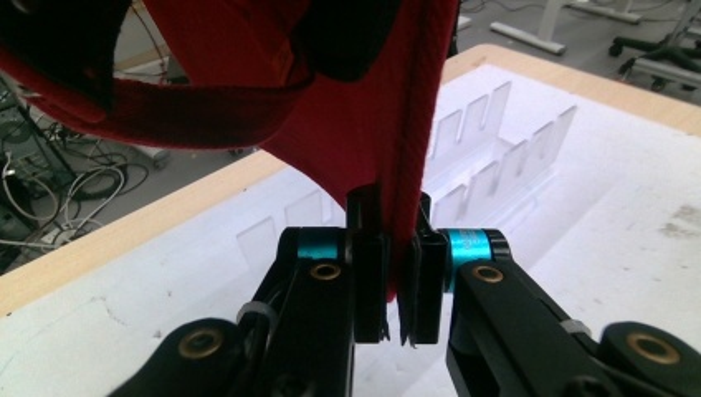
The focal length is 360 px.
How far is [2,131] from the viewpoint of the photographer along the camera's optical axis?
122.1 cm

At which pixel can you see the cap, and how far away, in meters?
(348,106), 0.098 meters

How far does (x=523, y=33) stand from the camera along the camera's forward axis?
226.3 centimetres

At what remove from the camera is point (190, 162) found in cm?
153.9

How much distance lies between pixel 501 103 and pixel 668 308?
0.22 m

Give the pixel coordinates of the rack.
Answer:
(496, 156)

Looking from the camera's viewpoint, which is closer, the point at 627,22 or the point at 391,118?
the point at 391,118

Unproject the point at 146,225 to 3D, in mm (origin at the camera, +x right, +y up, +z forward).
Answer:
(-200, -26, 349)

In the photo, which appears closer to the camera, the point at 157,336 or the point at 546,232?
the point at 157,336

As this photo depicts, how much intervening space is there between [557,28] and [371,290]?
288.2 centimetres

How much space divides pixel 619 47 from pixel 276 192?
2478 millimetres

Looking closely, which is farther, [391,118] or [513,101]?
[513,101]

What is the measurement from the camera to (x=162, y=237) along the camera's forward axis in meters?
0.32

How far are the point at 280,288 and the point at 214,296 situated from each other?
0.723ft

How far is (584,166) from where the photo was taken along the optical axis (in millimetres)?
353

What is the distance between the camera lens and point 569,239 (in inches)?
11.49

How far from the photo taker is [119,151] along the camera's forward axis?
161.1 centimetres

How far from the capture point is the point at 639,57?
1.82m

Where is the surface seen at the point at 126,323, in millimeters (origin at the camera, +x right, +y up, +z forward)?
(-164, -91, 260)
